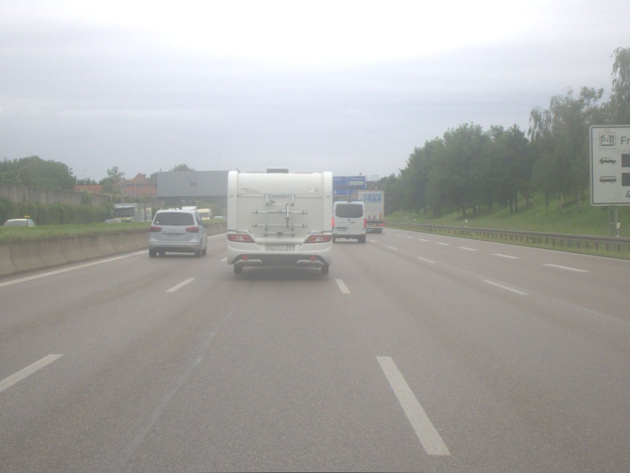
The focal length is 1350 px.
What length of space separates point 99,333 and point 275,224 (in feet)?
42.7

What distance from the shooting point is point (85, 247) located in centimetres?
4190

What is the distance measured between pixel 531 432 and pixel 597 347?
652 cm

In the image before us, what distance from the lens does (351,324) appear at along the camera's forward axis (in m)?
18.7

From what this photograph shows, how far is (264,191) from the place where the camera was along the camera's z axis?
98.5 ft

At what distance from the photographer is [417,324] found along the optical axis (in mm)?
18770

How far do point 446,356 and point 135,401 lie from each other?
4718 millimetres

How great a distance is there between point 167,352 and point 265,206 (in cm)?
1534

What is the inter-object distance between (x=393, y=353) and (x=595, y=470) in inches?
276

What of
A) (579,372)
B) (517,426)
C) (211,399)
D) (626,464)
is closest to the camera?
(626,464)

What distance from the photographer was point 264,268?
1299 inches

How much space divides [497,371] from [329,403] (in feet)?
10.0

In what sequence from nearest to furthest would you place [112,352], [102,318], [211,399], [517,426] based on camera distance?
[517,426] → [211,399] → [112,352] → [102,318]

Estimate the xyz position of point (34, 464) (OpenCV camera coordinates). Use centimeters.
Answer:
(-170, 137, 816)

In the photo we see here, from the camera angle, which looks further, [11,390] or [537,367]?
[537,367]

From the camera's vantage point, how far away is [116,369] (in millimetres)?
13183

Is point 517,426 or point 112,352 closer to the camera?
point 517,426

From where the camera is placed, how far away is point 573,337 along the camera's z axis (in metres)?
17.2

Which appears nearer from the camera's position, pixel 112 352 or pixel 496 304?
pixel 112 352

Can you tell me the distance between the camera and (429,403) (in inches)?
435

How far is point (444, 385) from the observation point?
12.1 meters

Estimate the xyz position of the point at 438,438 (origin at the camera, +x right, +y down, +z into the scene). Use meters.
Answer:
(0.86, 1.38, 9.36)

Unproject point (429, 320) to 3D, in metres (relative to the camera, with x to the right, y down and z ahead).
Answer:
(1.67, 1.21, 19.67)
